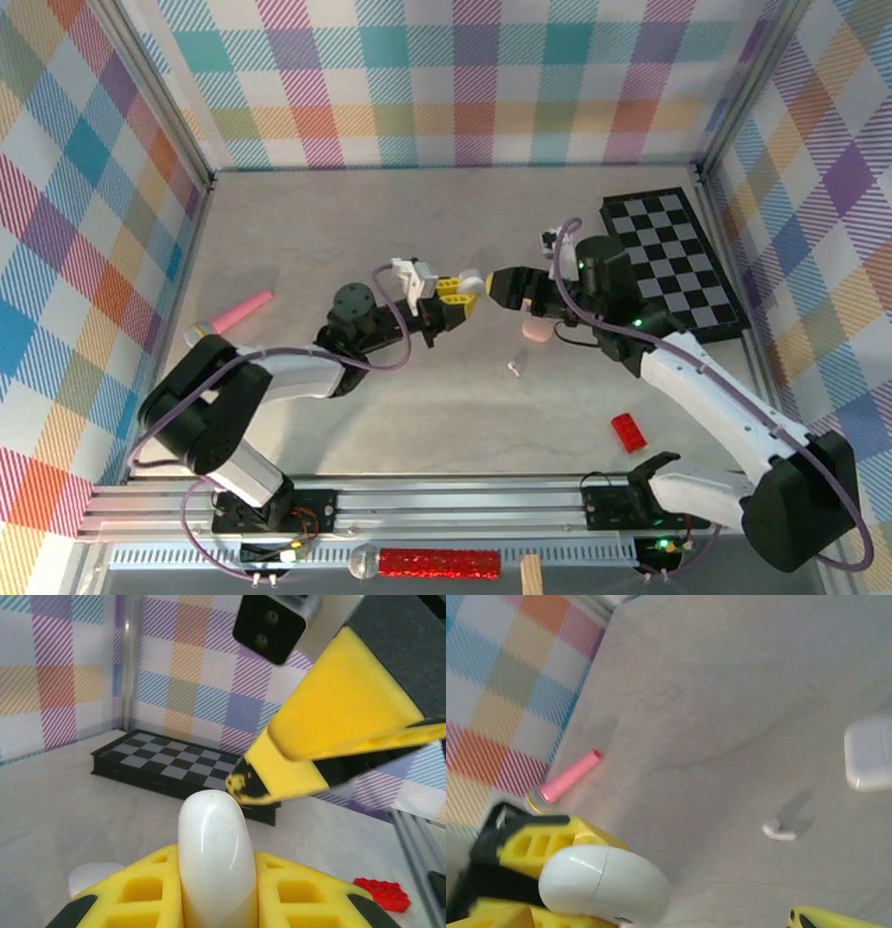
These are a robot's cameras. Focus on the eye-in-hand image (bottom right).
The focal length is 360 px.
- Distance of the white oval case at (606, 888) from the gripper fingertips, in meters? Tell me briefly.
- roughly 0.030 m
